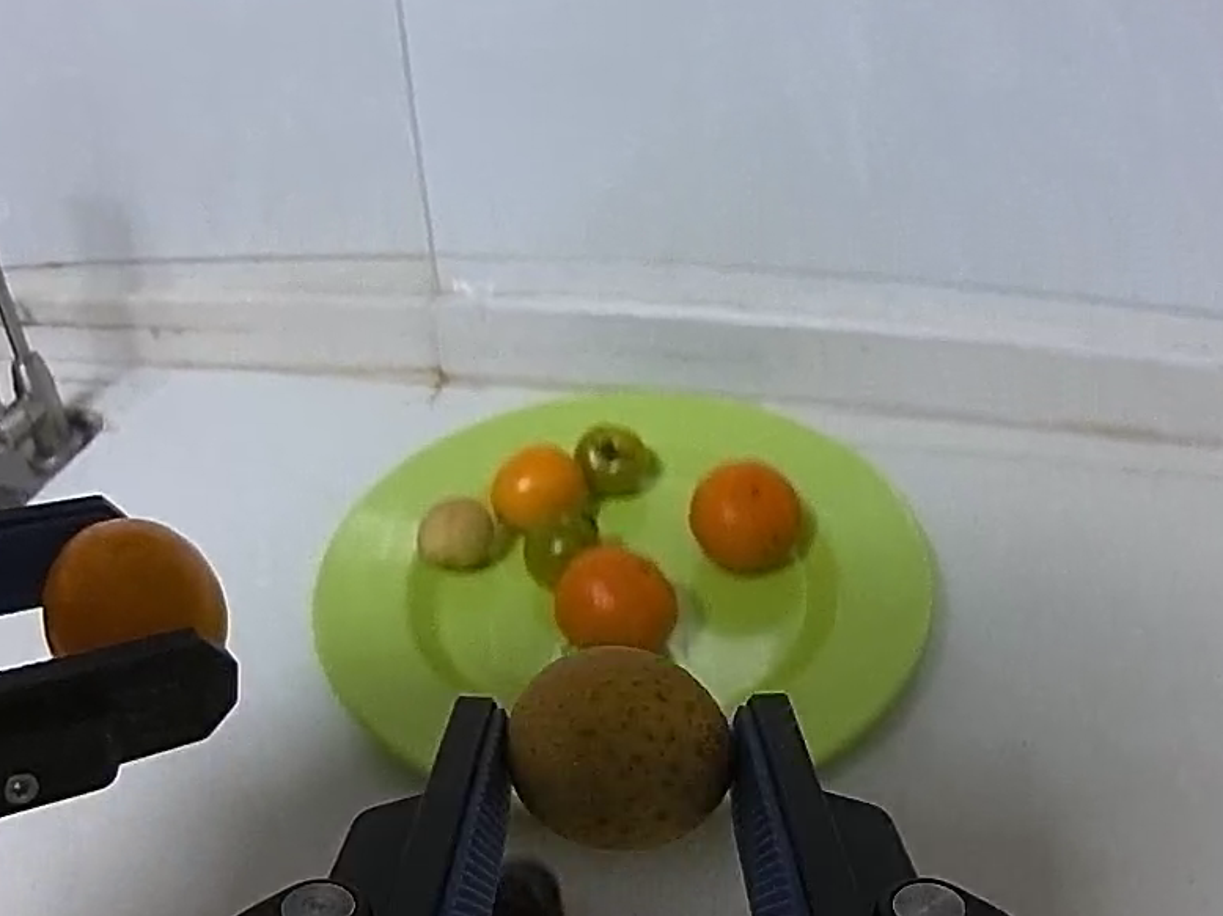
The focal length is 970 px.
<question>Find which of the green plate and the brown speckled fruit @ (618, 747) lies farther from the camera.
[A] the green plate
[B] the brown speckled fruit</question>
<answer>A</answer>
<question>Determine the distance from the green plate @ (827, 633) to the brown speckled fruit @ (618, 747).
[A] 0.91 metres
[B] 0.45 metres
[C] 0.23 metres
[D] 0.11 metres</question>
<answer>C</answer>
